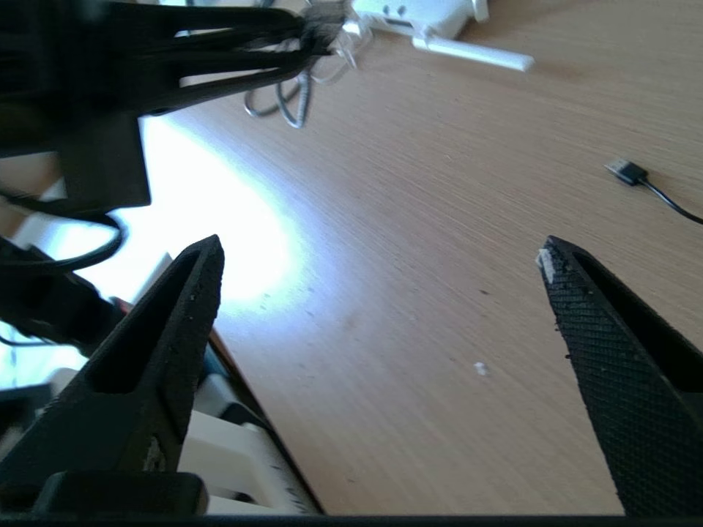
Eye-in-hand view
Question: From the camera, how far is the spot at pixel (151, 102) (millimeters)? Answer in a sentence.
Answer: The distance from the camera to the spot at pixel (151, 102) is 176 millimeters.

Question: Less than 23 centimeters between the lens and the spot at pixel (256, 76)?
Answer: Yep

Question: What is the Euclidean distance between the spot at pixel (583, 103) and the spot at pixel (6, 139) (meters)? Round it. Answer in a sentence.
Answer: Taking depth into account, the spot at pixel (583, 103) and the spot at pixel (6, 139) are 0.42 meters apart.

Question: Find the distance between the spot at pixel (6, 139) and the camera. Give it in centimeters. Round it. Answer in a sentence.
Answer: From where the picture was taken, the spot at pixel (6, 139) is about 17 centimeters away.

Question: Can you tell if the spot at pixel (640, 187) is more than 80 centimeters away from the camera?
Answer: Nope

